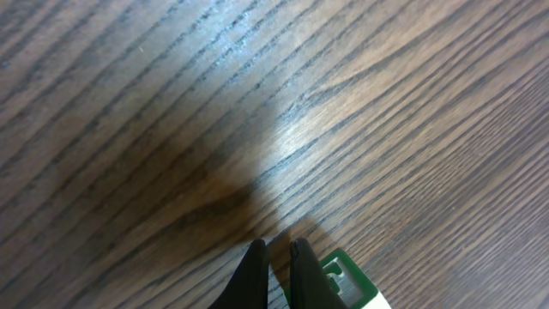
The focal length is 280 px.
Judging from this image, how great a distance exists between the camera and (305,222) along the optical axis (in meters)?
0.110

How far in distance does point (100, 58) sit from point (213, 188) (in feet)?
0.177

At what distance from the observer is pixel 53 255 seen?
0.299ft

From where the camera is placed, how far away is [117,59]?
85 mm

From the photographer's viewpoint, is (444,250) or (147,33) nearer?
(147,33)

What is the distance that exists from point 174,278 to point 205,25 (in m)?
0.089

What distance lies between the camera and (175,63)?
89 millimetres

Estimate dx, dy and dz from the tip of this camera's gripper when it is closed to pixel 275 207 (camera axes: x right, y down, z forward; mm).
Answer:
(1, -14, 11)

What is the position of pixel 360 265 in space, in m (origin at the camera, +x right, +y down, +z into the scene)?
(0.037, 0.048, 0.120)

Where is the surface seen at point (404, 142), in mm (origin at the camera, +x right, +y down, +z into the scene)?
(53, -5, 114)

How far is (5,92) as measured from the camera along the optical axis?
0.080m

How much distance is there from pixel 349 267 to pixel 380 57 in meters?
0.080

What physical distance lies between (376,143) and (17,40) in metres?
0.121

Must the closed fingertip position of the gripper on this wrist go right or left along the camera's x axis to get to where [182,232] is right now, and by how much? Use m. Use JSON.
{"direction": "left", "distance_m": 0.033}

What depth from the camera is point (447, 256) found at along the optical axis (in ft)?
0.428

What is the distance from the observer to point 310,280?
0.217 ft

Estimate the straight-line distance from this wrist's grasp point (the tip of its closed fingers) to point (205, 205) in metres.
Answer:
0.029

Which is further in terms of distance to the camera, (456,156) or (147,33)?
(456,156)

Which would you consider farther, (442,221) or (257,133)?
(442,221)

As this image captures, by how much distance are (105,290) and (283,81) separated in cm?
9.6

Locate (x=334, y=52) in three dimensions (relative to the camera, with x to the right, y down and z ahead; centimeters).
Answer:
(2.1, -3.7, 10.0)

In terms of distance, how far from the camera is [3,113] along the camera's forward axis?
81mm

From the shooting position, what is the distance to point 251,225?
10.5 centimetres

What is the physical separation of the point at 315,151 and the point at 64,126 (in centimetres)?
8.3

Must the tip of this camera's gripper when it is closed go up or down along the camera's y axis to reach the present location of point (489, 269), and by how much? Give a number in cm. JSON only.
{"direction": "down", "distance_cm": 2.3}
